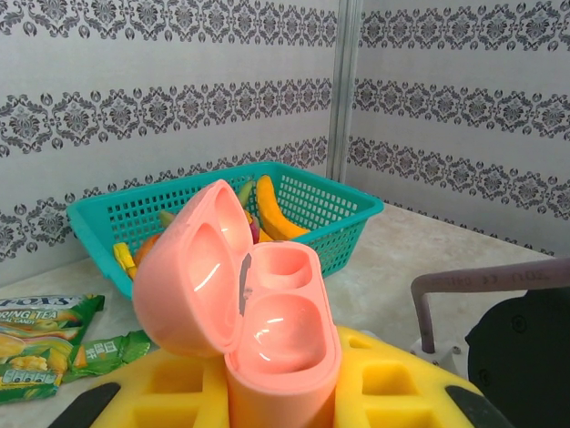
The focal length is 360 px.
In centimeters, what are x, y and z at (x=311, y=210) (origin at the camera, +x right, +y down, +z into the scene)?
(4.3, -0.5, 58.3)

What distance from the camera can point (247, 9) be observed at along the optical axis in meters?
0.614

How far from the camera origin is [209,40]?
58.1 centimetres

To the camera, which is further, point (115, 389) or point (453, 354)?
point (453, 354)

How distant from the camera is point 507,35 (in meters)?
0.608

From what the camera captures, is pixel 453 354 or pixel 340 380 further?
pixel 453 354

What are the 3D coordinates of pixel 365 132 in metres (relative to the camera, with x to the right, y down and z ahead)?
(0.190, -0.192, 0.851)

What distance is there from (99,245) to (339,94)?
25.81 inches

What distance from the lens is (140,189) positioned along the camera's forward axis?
509 mm

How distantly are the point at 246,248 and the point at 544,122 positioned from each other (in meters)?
0.697

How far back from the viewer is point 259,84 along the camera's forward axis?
68.2cm

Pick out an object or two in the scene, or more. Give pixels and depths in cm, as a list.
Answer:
- glossy pink plastic charging case (276,322): 7.5 cm

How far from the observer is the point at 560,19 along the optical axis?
0.558m

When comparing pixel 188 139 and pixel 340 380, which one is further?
pixel 188 139

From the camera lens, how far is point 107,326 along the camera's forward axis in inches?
15.91

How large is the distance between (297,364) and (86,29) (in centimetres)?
53.3

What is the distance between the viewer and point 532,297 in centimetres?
12.3

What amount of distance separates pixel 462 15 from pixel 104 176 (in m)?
0.670
